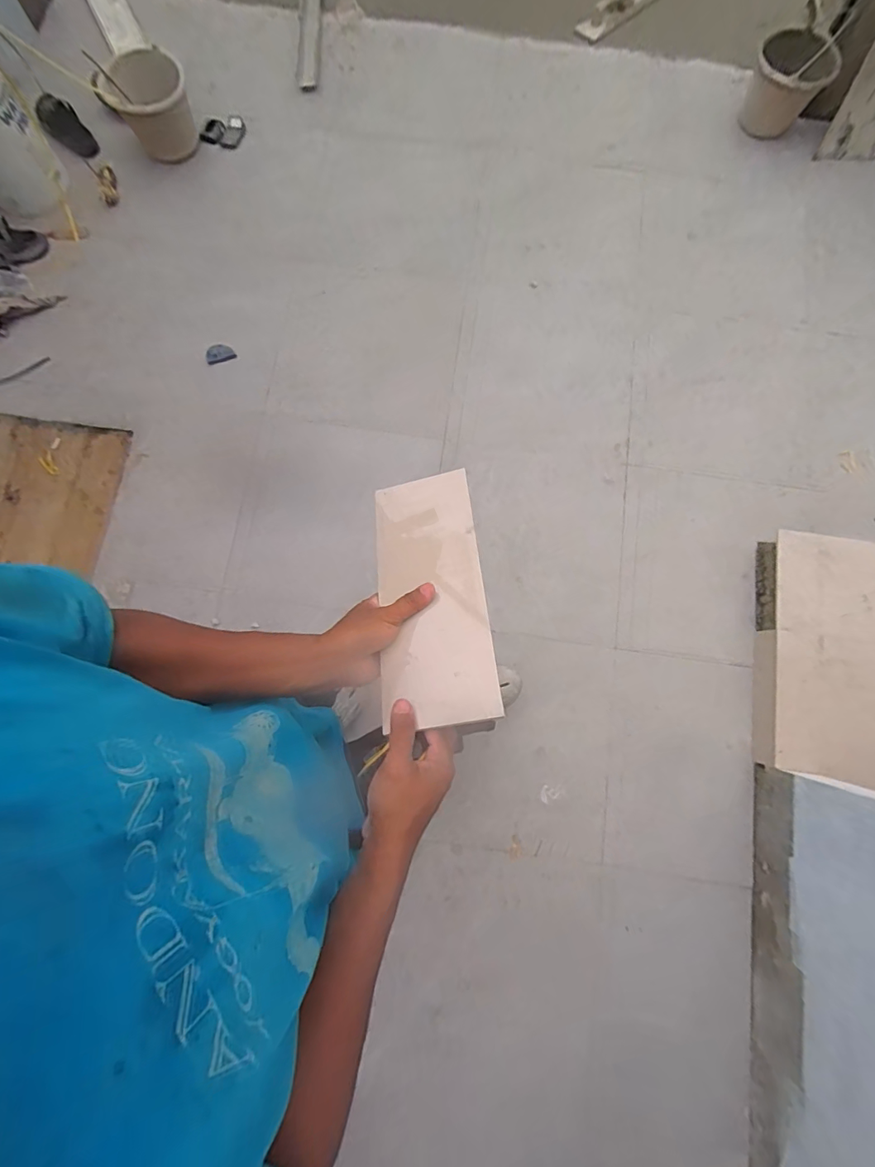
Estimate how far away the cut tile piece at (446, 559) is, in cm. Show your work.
Edges: (427, 477), (444, 727)
True size ≈ 26.6 cm
Apparent size = √((444 - 427)² + (727 - 477)²) = 251 px
Focal length ≈ 460 px
Distance from the camera = focal length · true size / apparent size = 460 · 26.6 / 251 = 48.7 cm
